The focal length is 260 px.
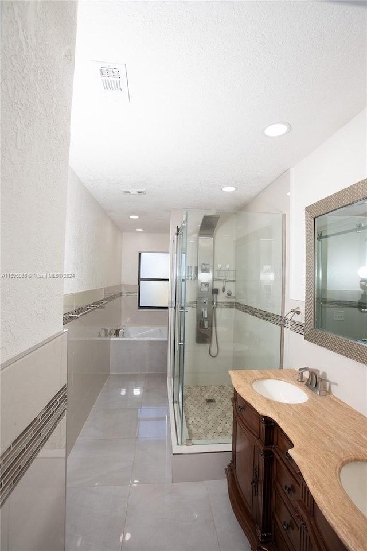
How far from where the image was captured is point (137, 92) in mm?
1312

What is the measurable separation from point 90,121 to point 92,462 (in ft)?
8.38

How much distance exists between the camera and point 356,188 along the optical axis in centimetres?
141

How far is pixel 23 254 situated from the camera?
61cm

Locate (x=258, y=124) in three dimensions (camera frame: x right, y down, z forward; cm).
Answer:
(45, -90, 155)

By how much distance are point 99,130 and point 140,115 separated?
0.34m

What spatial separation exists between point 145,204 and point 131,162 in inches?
45.0

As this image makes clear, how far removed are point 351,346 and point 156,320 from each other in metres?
4.22

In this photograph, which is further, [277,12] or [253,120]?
[253,120]

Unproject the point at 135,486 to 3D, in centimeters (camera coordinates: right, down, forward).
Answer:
(-35, 154, 190)

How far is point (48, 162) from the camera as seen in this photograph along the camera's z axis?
0.73 meters

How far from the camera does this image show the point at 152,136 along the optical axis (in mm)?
1725

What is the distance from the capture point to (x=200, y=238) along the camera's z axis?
8.80ft

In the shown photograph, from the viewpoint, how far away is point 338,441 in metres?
1.09

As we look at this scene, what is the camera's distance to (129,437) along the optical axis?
2494 mm

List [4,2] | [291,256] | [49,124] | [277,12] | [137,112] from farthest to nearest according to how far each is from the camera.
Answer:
[291,256]
[137,112]
[277,12]
[49,124]
[4,2]

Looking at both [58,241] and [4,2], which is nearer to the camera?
[4,2]

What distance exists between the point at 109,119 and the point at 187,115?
0.47 meters

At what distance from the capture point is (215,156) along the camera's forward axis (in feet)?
6.51

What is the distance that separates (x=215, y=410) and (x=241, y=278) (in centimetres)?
138

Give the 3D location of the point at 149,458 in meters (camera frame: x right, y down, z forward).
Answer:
(-0.28, 1.55, 2.20)

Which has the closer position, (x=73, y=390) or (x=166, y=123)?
(x=166, y=123)

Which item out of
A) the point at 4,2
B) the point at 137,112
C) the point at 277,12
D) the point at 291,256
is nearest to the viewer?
the point at 4,2
